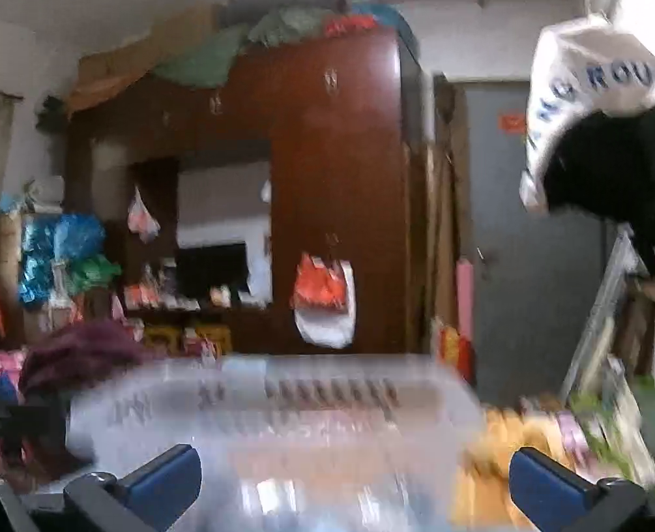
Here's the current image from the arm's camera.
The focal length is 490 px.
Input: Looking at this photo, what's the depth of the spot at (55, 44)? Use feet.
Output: 12.2 feet
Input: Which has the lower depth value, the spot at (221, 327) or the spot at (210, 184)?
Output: The spot at (221, 327)
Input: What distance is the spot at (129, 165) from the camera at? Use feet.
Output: 10.7 feet
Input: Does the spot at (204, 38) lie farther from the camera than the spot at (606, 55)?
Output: Yes
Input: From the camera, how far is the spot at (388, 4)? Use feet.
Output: 10.2 feet
